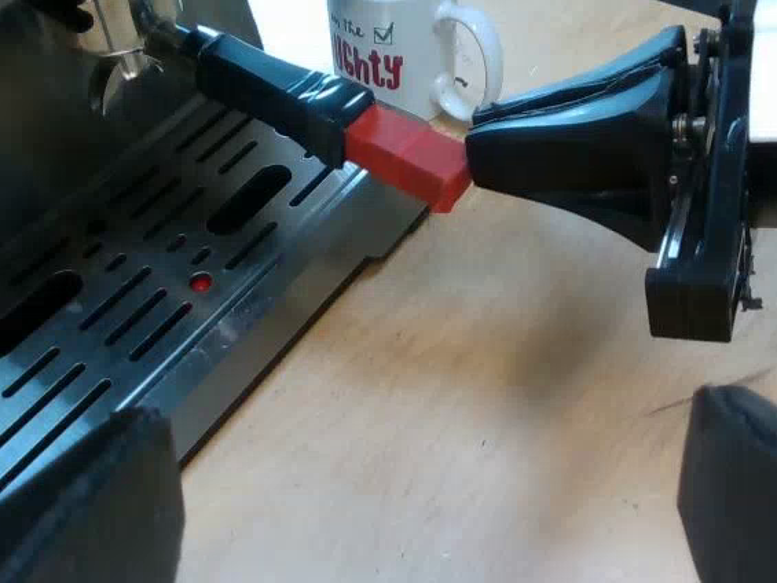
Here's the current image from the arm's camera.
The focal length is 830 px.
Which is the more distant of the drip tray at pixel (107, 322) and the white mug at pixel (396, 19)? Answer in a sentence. Measured from the camera, the farther of the drip tray at pixel (107, 322) and the white mug at pixel (396, 19) is the white mug.
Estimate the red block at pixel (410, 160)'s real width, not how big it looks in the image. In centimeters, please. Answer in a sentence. To fit around the red block at pixel (410, 160), the fingers should spread 2.5 centimeters.
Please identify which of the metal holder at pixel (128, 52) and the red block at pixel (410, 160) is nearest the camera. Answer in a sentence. The metal holder at pixel (128, 52) and the red block at pixel (410, 160) differ in depth, and the closer of them is the red block.
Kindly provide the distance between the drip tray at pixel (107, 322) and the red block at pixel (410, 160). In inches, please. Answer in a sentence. The distance of the drip tray at pixel (107, 322) from the red block at pixel (410, 160) is about 6.7 inches.
